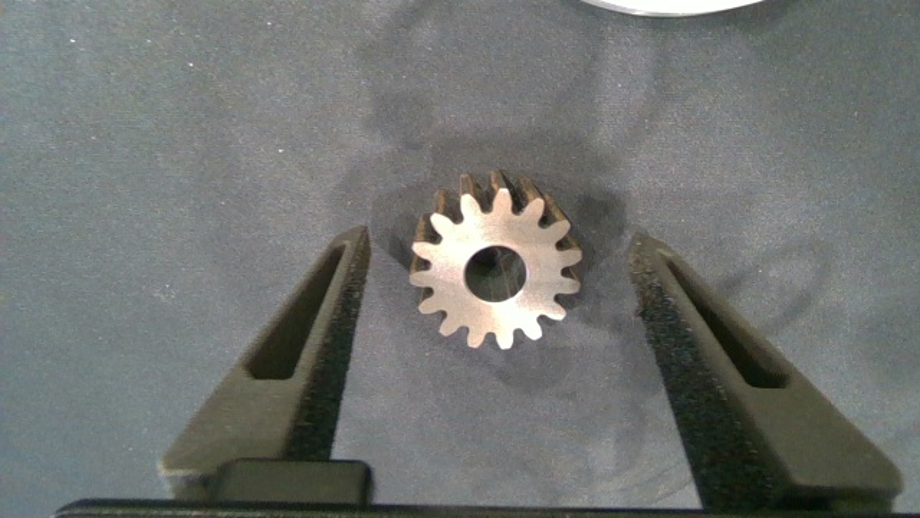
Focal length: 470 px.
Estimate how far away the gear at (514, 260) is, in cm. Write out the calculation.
Real span ≈ 3.8 cm
Edges: (415, 255), (576, 264)
Span in pixels = √((576 - 415)² + (264 - 255)²) = 161 px
Distance from the camera = focal length · real span / span in pixels = 470 · 3.8 / 161 = 11.1 cm
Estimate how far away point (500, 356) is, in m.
0.153
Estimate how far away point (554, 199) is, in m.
0.133
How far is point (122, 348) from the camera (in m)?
0.149
